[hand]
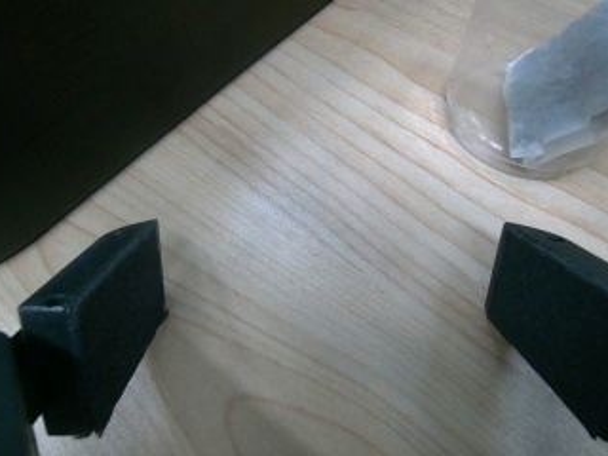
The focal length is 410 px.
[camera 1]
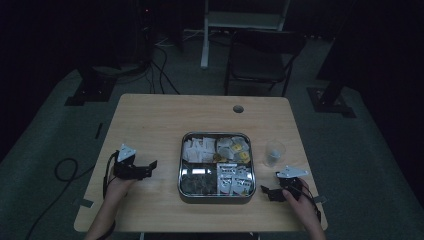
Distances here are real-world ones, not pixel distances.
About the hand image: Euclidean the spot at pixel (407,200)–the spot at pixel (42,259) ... 3.9 in
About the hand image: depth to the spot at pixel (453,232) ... 4.4 in
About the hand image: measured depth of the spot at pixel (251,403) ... 3.6 in
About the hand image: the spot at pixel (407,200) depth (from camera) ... 4.6 in
